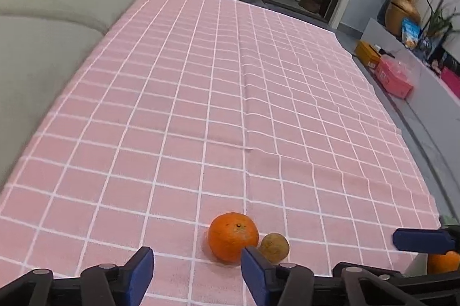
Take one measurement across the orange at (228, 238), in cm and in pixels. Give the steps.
Actual size ≈ 4.3 cm
Opposite edges: (213, 252), (250, 218)
Size in the image = √((250 − 213)² + (252 − 218)²) = 50 px
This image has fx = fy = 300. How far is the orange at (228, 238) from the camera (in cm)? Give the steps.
Depth = focal length × actual size ÷ size in the image = 300 × 4.3 ÷ 50 = 25.8 cm
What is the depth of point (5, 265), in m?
0.210
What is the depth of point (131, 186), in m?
0.293
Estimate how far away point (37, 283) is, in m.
0.082
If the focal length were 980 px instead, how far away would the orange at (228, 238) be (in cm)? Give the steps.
Depth = focal length × actual size ÷ size in the image = 980 × 4.3 ÷ 50 = 84.3 cm
